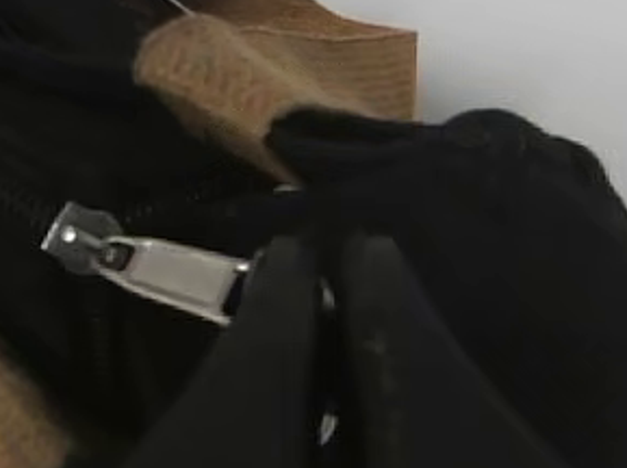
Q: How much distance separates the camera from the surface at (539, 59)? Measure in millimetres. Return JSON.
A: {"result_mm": 322}
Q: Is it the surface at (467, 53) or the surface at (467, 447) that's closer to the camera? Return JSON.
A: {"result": "surface at (467, 447)"}
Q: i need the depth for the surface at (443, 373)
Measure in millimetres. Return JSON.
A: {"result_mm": 92}
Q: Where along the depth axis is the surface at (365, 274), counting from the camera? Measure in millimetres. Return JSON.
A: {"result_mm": 110}
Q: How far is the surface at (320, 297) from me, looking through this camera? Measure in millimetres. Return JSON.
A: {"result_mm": 105}
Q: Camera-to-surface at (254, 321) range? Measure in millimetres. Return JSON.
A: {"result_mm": 100}
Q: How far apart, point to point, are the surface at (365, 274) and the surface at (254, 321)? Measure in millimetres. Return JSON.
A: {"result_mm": 15}
